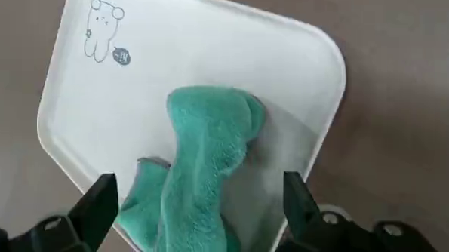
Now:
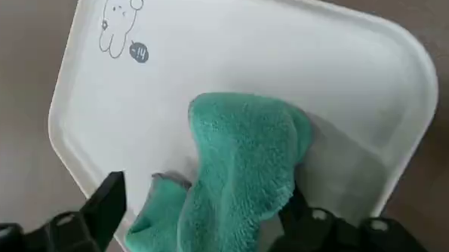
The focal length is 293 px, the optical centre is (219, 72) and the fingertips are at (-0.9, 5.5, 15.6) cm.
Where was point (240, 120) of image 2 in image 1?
[206, 104]
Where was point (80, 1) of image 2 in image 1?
[64, 13]
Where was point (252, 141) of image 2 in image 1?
[216, 120]
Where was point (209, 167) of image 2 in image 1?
[184, 147]
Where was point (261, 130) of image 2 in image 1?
[222, 110]
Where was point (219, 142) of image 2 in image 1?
[192, 125]
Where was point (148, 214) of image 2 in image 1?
[136, 194]
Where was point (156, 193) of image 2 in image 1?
[142, 175]
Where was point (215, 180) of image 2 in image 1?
[189, 156]
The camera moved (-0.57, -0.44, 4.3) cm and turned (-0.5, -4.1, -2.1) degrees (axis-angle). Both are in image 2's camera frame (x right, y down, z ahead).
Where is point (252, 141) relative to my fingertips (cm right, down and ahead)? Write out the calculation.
Match in image 1: (216, 120)
Lens distortion: small
Without the rotation = (216, 120) rotated by (0.5, 4.1, 2.1) degrees = (235, 118)
Shift in y = 118 - 141 = -23 px
Pixels from centre = 118 - 72 = 46 px
Depth = (focal length * move down - pixels from centre * move ahead) / shift = (293 * (-0.44) - 46 * 4.3) / (-23) = (-128.92 - 197.8) / (-23) = -326.72 / (-23) = 14.2 cm
Right of the camera = (x - centre x) * depth / focal length = (252 - 219) * 14.2 / 293 = 1.6 cm
Down from the camera = (y - centre y) * depth / focal length = (141 - 72) * 14.2 / 293 = 3.3 cm
From the fingertips = (right, down, depth) - fingertips = (1.6, 3.3, 14.2) - (-0.9, 5.5, 15.6) = (2.5, -2.2, -1.4) cm
Between the fingers? no
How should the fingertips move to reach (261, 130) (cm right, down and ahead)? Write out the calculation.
Match in image 1: (222, 110)
Lens distortion: small
Without the rotation = (222, 110) rotated by (0.5, 4.1, 2.1) degrees = (242, 108)
Shift in y = 108 - 130 = -22 px
Pixels from centre = 108 - 72 = 36 px
Depth = (focal length * move down - pixels from centre * move ahead) / shift = (293 * (-0.44) - 36 * 4.3) / (-22) = (-128.92 - 154.8) / (-22) = -283.72 / (-22) = 12.9 cm
Right of the camera = (x - centre x) * depth / focal length = (261 - 219) * 12.9 / 293 = 1.8 cm
Down from the camera = (y - centre y) * depth / focal length = (130 - 72) * 12.9 / 293 = 2.6 cm
From the fingertips = (right, down, depth) - fingertips = (1.8, 2.6, 12.9) - (-0.9, 5.5, 15.6) = (2.7, -2.9, -2.7) cm
Between the fingers? no
